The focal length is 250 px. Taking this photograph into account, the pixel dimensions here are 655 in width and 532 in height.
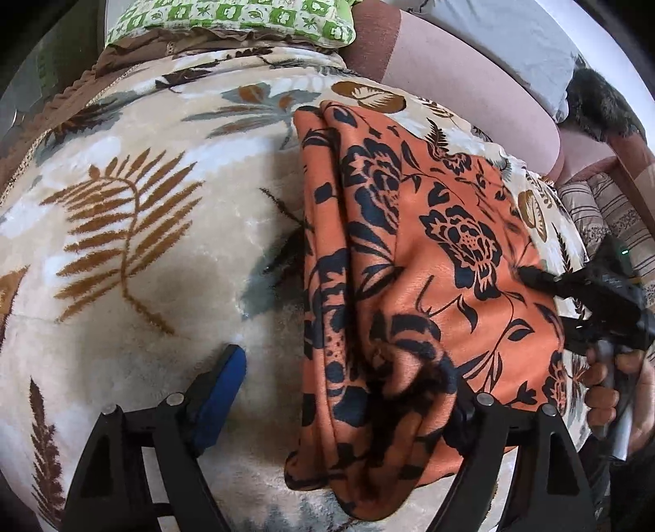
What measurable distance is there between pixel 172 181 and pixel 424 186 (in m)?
0.171

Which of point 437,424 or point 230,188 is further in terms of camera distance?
point 230,188

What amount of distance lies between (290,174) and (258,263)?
82mm

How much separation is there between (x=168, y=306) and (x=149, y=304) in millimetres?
11

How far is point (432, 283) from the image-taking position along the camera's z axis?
0.103 meters

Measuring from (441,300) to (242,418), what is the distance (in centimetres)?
10.5

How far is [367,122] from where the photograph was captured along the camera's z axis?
14.1 centimetres

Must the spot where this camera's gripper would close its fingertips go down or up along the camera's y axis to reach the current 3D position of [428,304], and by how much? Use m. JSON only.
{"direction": "up", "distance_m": 0.025}

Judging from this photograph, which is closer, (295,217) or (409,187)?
(409,187)

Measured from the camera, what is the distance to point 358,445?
7.8cm

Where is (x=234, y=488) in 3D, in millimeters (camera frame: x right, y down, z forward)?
(-42, 95, 81)

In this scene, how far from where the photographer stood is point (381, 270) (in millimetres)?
97

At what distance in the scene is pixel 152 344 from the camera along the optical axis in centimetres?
9.4

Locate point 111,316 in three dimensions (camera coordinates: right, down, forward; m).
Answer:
(-0.107, 0.017, 0.091)

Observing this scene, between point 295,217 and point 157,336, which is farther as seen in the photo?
point 295,217

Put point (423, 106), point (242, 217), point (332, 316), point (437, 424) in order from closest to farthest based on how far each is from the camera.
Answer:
point (437, 424)
point (332, 316)
point (242, 217)
point (423, 106)

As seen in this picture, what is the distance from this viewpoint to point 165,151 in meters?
0.155

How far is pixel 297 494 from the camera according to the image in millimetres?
90

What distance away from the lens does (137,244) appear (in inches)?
4.54

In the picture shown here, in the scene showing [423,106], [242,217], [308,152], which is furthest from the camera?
[423,106]

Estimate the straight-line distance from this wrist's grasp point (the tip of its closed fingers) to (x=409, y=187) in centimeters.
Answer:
10.3

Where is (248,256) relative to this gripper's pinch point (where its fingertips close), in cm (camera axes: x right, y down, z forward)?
(-4.3, -4.9, 0.5)

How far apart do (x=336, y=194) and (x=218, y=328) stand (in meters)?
0.084

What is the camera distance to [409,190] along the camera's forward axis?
0.444 ft

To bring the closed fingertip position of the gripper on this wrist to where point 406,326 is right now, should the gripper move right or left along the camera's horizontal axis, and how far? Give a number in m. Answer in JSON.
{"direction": "right", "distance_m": 0.027}

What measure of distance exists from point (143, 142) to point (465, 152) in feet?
1.403

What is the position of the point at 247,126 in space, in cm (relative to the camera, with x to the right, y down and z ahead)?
(-7.2, -14.3, 19.2)
